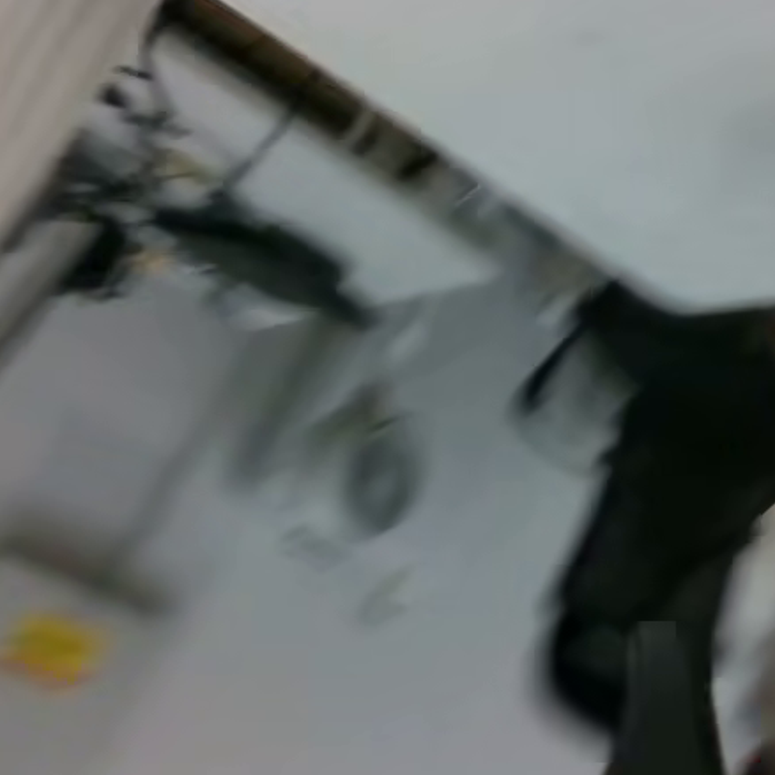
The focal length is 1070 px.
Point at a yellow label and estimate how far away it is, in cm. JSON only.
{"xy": [57, 652], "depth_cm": 229.2}
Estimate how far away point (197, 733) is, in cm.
243.0
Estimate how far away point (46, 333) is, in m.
2.256
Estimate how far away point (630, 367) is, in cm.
189.8
